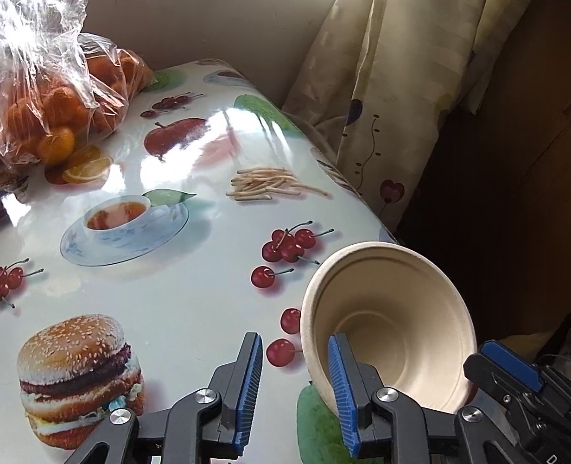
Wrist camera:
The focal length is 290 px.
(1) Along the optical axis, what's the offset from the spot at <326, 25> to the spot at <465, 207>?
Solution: 27.3 centimeters behind.
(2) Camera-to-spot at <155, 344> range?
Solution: The spot at <155, 344> sits about 15.7 centimeters away.
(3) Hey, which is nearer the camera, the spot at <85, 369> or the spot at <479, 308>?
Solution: It looks like the spot at <85, 369> is nearer.
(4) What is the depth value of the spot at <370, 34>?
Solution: 31.9 centimeters.
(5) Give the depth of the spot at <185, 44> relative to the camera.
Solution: It's 41.1 centimeters away.
